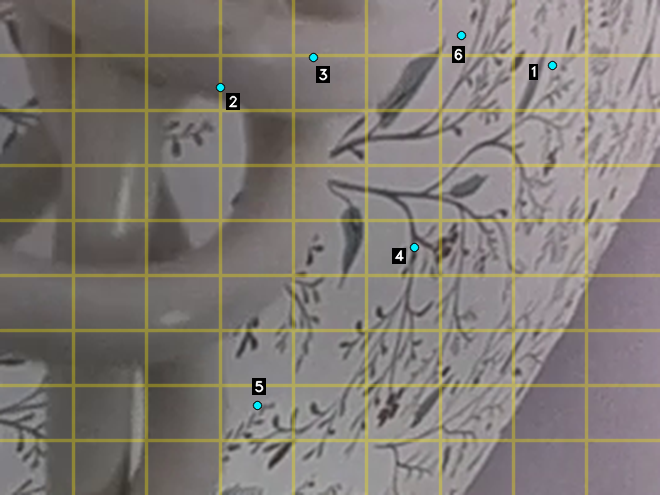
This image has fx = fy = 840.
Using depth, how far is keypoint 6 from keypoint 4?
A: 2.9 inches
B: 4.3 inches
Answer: A
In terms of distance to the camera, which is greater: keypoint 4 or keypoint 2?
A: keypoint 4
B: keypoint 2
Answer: A
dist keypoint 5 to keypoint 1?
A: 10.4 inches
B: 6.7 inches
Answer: B
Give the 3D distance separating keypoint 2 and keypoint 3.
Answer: 0.3 inches.
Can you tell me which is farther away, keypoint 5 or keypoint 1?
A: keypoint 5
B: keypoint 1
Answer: B
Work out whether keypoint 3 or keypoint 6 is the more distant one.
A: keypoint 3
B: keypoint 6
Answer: B
